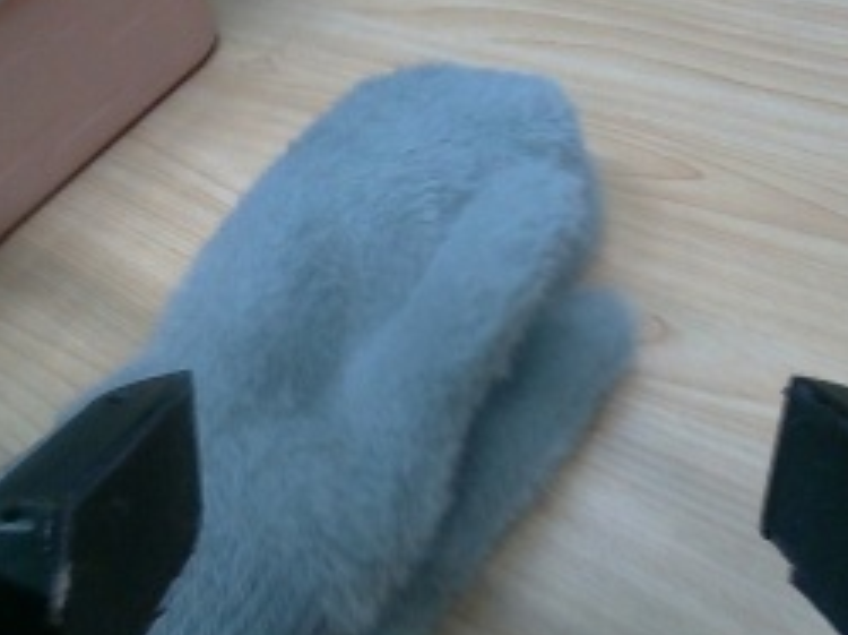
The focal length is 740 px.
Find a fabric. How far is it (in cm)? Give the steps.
Position in the image: (381, 334)
Endpoints: (168, 306), (484, 552)
Apparent span = sqrt((484 - 168)^2 + (552 - 306)^2) = 400 px
Actual span: about 10.2 cm
Distance from the camera = focal length * actual span / apparent span = 740 * 10.2 / 400 = 18.9 cm
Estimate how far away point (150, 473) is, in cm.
8.2
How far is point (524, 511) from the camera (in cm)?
19.1
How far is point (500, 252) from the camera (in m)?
0.172
